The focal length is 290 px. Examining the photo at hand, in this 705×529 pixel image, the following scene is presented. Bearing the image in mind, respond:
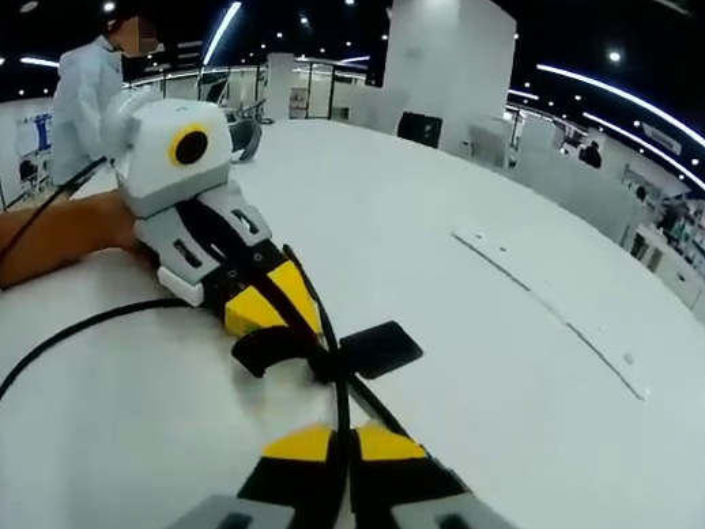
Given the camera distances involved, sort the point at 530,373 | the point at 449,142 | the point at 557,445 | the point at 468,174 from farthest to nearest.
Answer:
the point at 449,142 → the point at 468,174 → the point at 530,373 → the point at 557,445

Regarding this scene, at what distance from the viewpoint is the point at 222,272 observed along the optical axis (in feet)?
0.507

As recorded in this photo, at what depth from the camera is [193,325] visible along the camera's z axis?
0.168 metres

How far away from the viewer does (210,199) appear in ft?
0.588

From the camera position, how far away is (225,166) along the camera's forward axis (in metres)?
0.175

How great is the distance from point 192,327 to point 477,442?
0.621ft

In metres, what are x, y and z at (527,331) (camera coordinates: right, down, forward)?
(0.149, 0.053, 0.205)

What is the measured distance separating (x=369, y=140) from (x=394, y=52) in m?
2.613

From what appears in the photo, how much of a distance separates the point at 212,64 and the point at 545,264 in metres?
6.788

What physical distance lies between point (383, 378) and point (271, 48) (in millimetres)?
6712

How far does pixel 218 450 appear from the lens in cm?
10.3

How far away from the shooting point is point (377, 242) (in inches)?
11.66

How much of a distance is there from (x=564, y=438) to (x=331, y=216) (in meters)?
0.319

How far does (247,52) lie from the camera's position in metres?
4.595

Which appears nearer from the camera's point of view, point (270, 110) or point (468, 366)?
point (468, 366)

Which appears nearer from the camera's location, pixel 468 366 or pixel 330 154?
pixel 468 366

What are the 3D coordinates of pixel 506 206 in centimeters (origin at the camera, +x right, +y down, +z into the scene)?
(32.1, -12.7, 52.7)

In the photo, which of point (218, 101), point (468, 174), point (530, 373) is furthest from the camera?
point (218, 101)

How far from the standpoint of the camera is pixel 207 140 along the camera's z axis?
0.146m

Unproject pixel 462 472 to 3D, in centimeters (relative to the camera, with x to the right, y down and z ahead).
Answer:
(5.6, 10.2, 10.7)

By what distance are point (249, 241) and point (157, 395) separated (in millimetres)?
111

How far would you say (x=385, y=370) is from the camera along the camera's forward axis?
0.160 m
